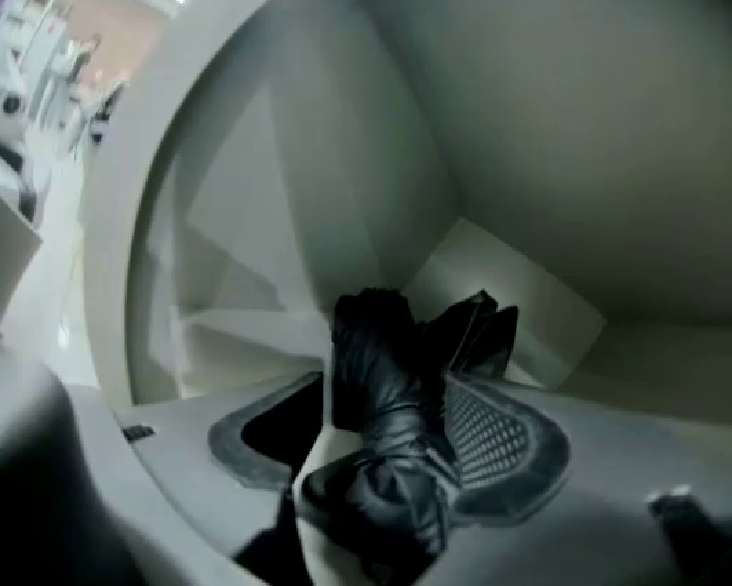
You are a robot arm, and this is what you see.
[request] Looking at this photo, what's the depth of point x=510, y=374? In millimeters, please.
[reply] 278 millimeters
[request] In this picture, how far from the camera is point x=525, y=363? In millimeters, please.
[reply] 269 millimeters
[request] How far off is point x=539, y=290 from whoever took this picture? In millimeters, please.
[reply] 257 millimeters
[request] Estimate, in the real 3D scene, the distance from point x=517, y=265 to point x=563, y=367. In millimeters, please.
[reply] 178 millimeters
[request] In this picture, how far from the camera is point x=277, y=404? In millimeters, please.
[reply] 60 millimeters
